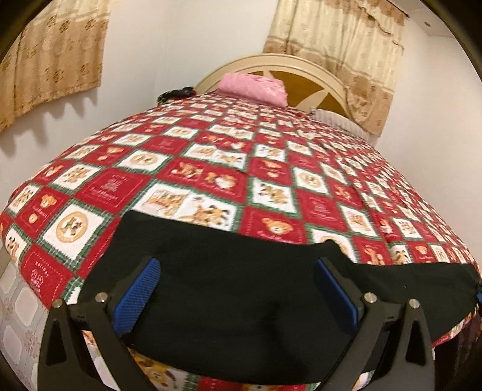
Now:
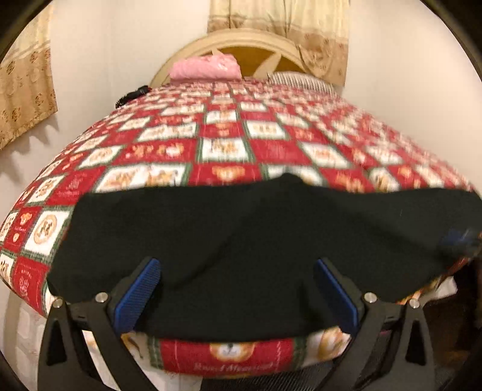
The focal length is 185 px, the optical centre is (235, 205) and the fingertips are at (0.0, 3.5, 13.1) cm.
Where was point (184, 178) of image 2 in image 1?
[235, 222]
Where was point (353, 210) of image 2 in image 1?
[371, 281]
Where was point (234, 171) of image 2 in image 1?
[282, 226]
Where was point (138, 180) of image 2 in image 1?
[187, 210]
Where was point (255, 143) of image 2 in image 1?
[301, 195]
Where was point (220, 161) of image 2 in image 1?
[269, 210]
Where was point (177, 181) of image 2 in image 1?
[228, 224]
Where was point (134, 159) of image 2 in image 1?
[181, 179]
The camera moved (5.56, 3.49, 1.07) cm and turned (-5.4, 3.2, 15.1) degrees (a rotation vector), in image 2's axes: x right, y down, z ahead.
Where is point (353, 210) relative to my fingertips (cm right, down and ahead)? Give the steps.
Match in image 1: (371, 281)
Lens distortion: too large to triangulate
Depth by eye ≈ 16.7 cm
Right of the camera ≈ 12.4 cm
Down from the camera ≈ 0.5 cm
From the fingertips = (right, down, depth) − fingertips = (12.4, 0.5, 16.7) − (0.0, 3.5, 13.1) = (12.4, -3.0, 3.6) cm
Between the fingers? no
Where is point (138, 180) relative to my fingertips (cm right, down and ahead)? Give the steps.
Match in image 1: (187, 210)
Lens distortion: too large to triangulate
Depth by eye ≈ 22.5 cm
Right of the camera ≈ -13.1 cm
Down from the camera ≈ -3.3 cm
From the fingertips = (right, down, depth) − fingertips = (-13.1, -3.3, 22.5) − (0.0, 3.5, 13.1) = (-13.1, -6.8, 9.4) cm
Between the fingers? no
